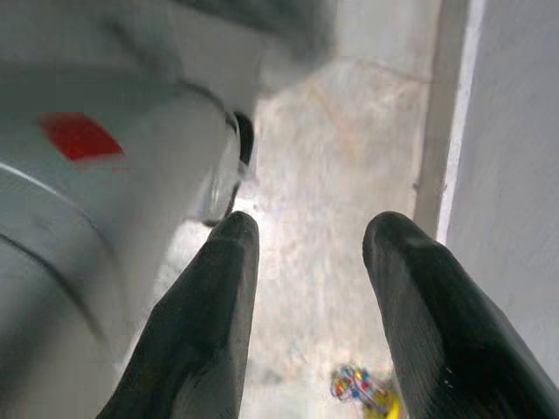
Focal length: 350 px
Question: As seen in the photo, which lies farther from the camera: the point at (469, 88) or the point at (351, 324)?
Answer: The point at (351, 324).

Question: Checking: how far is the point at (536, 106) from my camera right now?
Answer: 38.3 centimetres.

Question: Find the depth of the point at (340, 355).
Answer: 70.4 centimetres.

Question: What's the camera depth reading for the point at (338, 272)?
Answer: 65.8 centimetres.

